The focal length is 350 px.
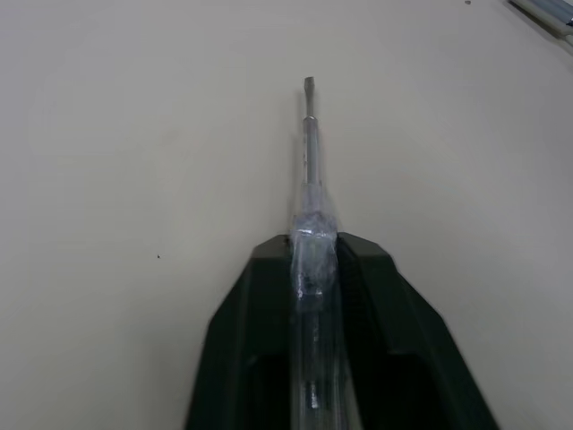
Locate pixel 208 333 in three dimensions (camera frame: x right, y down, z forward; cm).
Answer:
(-1.4, 2.1, 6.3)

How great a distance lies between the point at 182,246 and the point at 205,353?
0.047 meters

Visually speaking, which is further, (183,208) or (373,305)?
(183,208)

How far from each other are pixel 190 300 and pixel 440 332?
0.061 metres

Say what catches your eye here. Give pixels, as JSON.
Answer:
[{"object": "slim clear-handled screwdriver", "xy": [309, 152]}]

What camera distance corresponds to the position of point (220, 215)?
106 mm

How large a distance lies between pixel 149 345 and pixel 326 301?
4.5 cm

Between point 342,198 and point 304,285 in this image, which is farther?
point 342,198

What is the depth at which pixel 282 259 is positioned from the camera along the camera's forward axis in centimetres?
7.9

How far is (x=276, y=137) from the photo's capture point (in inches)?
4.67

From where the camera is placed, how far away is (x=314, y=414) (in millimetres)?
78

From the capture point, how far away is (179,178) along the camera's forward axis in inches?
4.47

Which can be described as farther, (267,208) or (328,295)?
(267,208)

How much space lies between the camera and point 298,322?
0.081 m

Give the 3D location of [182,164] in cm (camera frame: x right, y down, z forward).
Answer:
(-3.5, -1.7, 11.6)

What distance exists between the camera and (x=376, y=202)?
10.5 cm

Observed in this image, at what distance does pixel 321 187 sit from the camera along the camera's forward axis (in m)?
0.105
